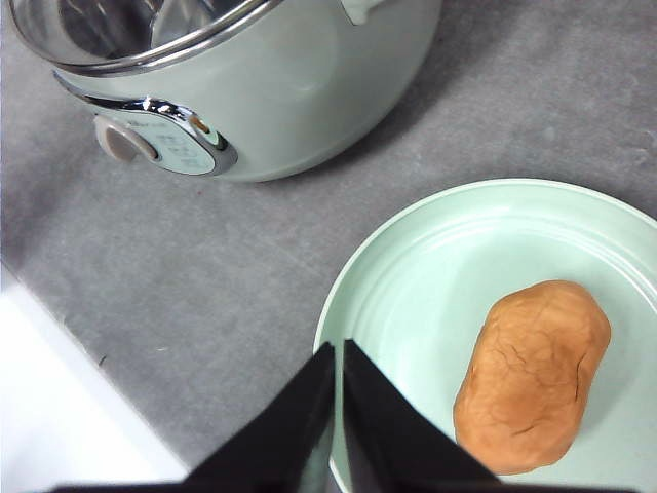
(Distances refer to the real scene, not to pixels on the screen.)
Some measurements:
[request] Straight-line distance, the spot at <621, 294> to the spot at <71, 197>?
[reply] 42.0 cm.
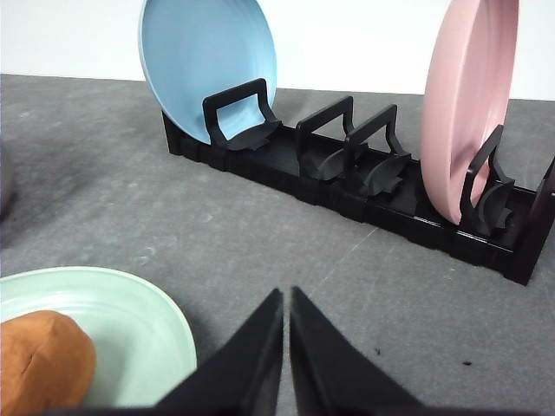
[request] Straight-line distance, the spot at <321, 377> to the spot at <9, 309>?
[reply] 26.9 cm.
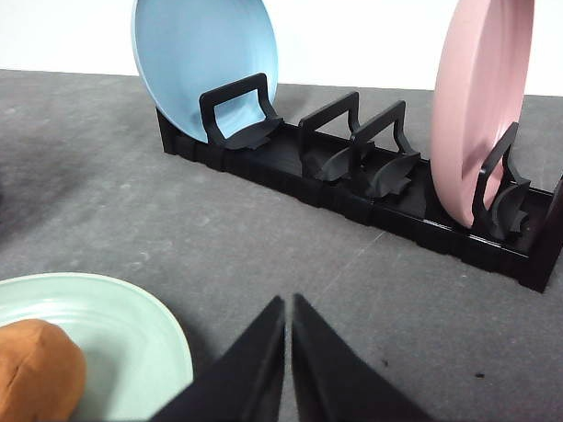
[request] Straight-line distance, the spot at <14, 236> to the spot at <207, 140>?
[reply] 19.9 cm.
